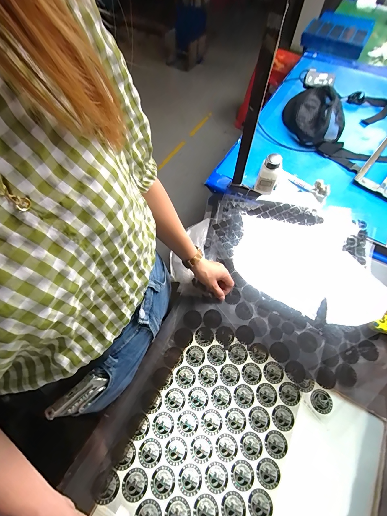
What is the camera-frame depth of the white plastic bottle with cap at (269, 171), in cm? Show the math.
Edge pixels: (276, 153), (261, 194)
Real size parallel to the image plane ≈ 12.0 cm
Size in pixels = √((276 - 261)² + (194 - 153)²) = 44 px
Focal length ≈ 240 px
Depth = focal length × real size / size in pixels = 240 × 12.0 / 44 = 65.5 cm
